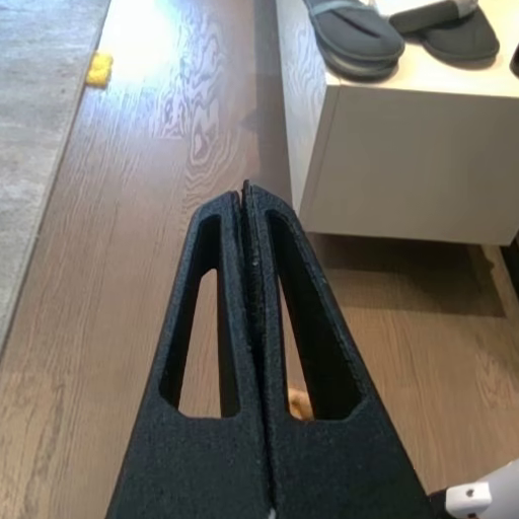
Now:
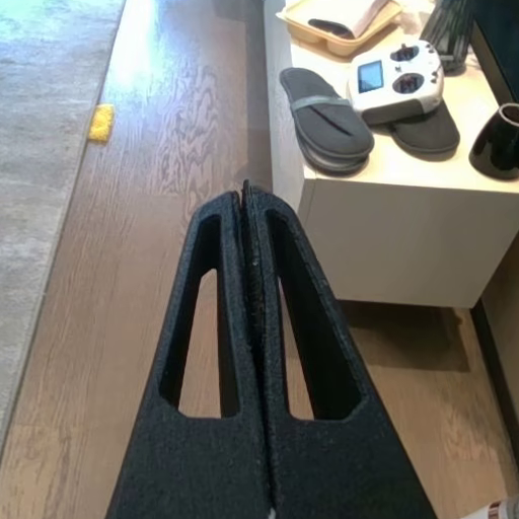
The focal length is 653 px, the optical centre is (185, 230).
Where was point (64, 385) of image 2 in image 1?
[58, 329]
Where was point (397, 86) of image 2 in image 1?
out of view
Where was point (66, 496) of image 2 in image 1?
[59, 446]
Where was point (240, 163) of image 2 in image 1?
[249, 107]
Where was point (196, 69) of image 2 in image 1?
[200, 16]
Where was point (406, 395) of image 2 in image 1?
[436, 342]
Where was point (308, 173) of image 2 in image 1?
[331, 80]
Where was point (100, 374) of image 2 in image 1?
[98, 318]
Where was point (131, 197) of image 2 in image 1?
[131, 139]
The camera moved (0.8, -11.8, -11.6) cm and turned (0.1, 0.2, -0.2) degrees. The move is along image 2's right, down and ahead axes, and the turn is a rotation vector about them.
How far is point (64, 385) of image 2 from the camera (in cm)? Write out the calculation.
Match in image 1: (58, 329)
Lens distortion: small
With the camera's turn undone = (58, 329) rotated by (-0.1, -0.2, 0.2) degrees = (55, 330)
Disparity in y = 330 - 385 = -55 px
Pixels from centre = 330 - 230 = 100 px
Depth = (focal length × move down - pixels from centre × move ahead) / disparity = (653 × (-11.8) - 100 × (-11.6)) / (-55) = (-7705.4 - (-1160)) / (-55) = -6545.4 / (-55) = 119.0 cm
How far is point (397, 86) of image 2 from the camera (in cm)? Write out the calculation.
Match in image 1: out of view, so can't triangulate
Depth ≈ 110.4 cm
